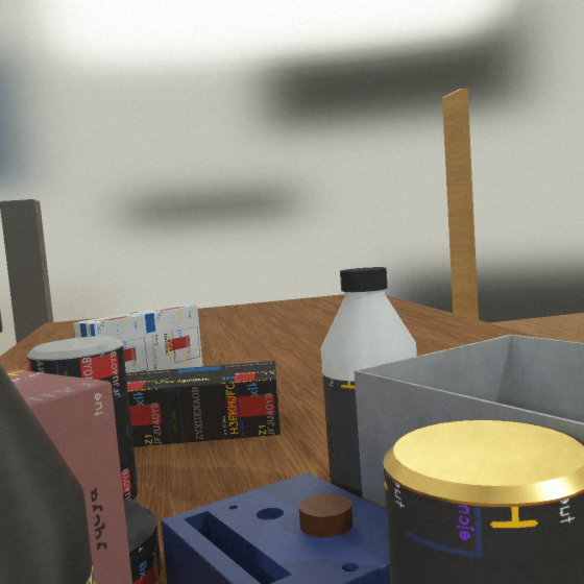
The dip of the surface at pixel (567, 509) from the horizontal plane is 90°.
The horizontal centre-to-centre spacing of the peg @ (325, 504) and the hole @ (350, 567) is 0.045 meters.
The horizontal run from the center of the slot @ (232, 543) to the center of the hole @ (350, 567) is 0.064 meters.
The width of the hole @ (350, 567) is 0.007 meters.
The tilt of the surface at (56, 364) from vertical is 1°.
